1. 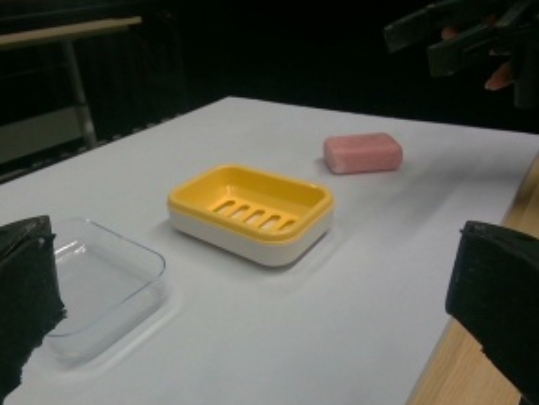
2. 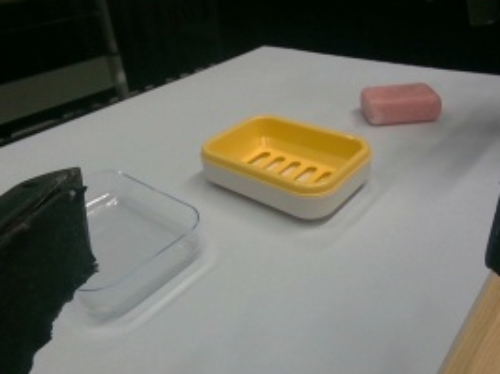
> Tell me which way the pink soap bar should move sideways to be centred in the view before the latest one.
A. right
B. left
B
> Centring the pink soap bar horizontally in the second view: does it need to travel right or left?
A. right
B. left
B
